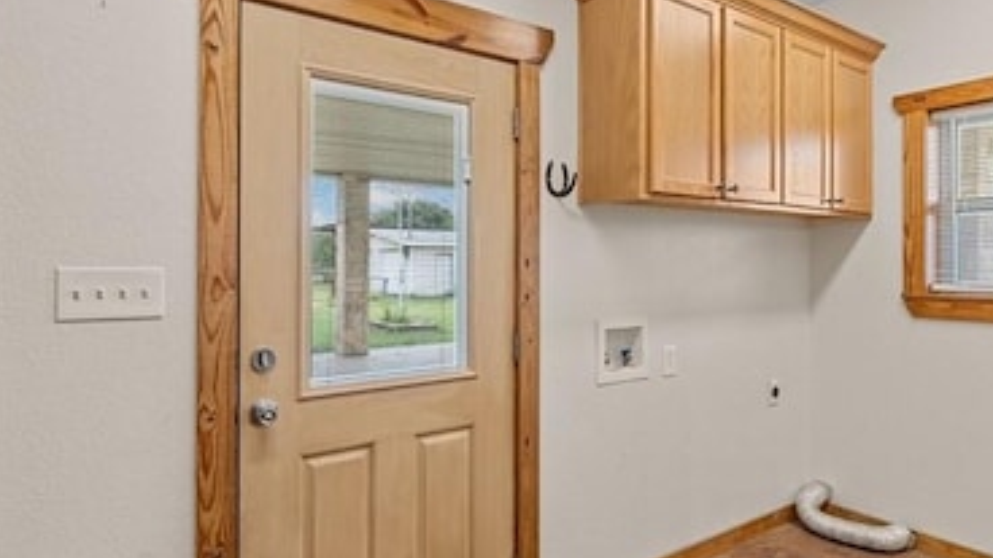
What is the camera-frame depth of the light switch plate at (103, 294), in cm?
152.4
